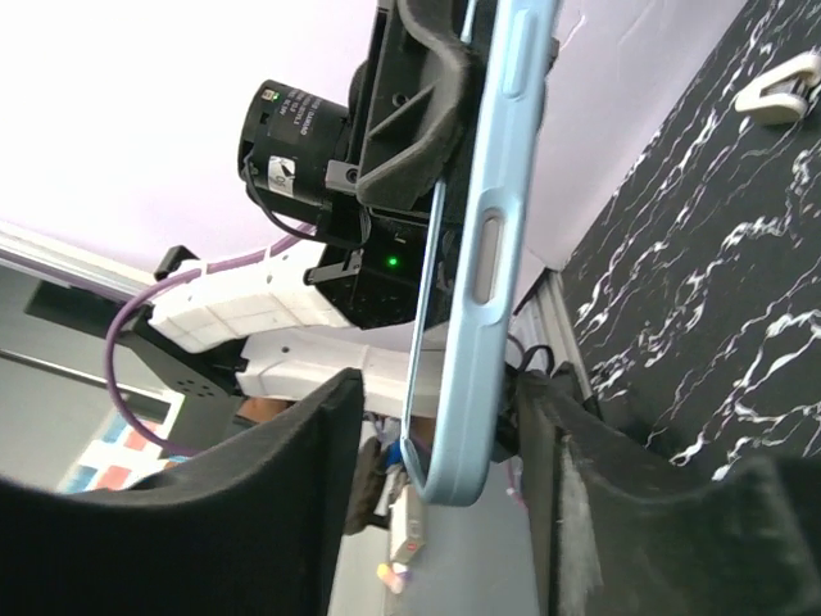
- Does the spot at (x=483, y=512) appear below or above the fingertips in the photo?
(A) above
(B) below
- (B)
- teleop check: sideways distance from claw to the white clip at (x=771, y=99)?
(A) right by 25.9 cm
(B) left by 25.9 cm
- (A)
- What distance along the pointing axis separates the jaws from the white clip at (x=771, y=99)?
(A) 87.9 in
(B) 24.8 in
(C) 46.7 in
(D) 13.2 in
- (D)
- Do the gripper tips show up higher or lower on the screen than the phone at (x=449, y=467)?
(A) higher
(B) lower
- (A)
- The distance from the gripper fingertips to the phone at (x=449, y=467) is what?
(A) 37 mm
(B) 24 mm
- (A)
